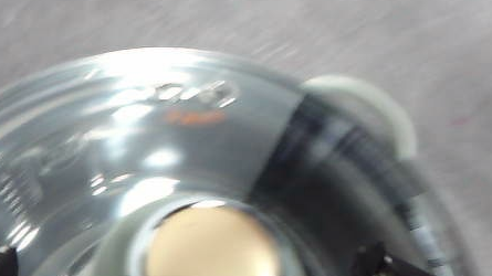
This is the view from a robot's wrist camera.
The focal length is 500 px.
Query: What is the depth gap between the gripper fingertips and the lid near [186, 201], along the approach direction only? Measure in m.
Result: 0.023 meters
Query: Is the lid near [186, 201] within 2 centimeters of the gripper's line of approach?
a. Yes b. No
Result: a
